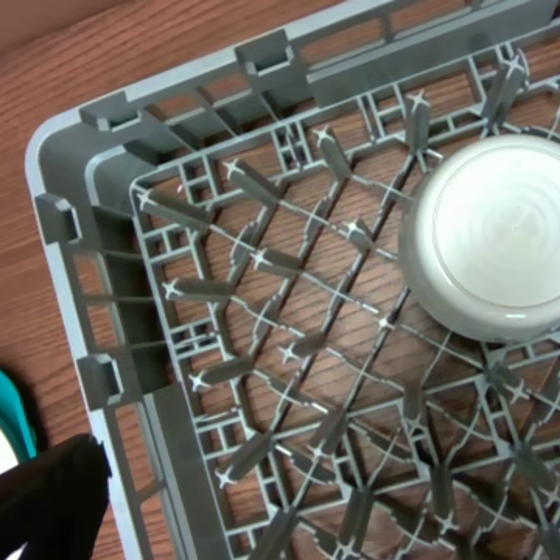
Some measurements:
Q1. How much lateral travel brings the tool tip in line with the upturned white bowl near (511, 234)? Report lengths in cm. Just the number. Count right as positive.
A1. +8.3

